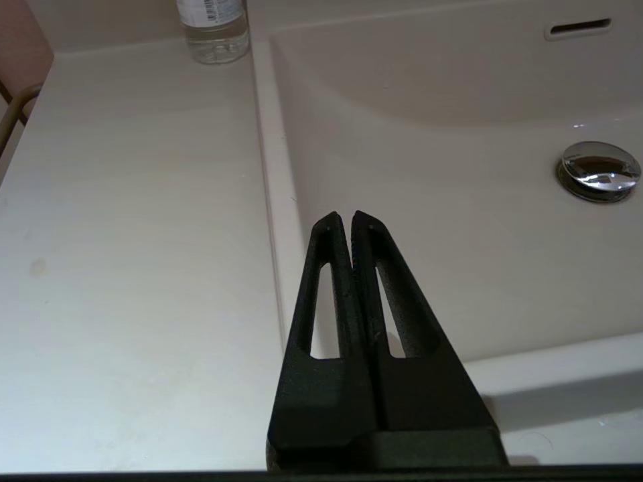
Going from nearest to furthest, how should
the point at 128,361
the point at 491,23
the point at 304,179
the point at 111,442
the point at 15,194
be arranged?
the point at 111,442 < the point at 128,361 < the point at 304,179 < the point at 15,194 < the point at 491,23

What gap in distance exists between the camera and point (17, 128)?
456 millimetres

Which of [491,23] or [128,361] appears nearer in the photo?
[128,361]

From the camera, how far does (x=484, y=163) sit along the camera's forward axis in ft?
1.426

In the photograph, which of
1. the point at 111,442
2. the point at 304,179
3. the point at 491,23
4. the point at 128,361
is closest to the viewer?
the point at 111,442

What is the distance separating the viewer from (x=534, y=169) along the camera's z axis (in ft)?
1.419

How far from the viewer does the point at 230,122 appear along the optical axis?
1.289ft

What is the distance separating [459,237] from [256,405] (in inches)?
9.01

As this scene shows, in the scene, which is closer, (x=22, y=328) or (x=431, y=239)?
(x=22, y=328)

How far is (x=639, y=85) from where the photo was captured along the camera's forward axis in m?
0.447

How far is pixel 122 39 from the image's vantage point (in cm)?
47.2

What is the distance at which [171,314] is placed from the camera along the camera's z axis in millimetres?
274

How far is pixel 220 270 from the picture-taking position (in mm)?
293

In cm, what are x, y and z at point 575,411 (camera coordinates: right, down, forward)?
(13.4, 9.0, 22.9)

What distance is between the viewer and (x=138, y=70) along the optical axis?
17.75 inches

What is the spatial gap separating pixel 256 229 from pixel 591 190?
0.312 m

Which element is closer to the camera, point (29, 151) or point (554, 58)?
point (29, 151)

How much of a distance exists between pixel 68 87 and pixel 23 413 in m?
0.335

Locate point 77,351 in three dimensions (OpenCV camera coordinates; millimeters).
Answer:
(-151, 69, 261)

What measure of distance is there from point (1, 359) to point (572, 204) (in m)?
0.467

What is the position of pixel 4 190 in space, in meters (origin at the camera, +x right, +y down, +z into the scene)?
(-0.262, -0.042, 0.347)

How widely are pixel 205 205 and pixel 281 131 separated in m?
0.087

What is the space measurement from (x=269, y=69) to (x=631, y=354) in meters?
0.299
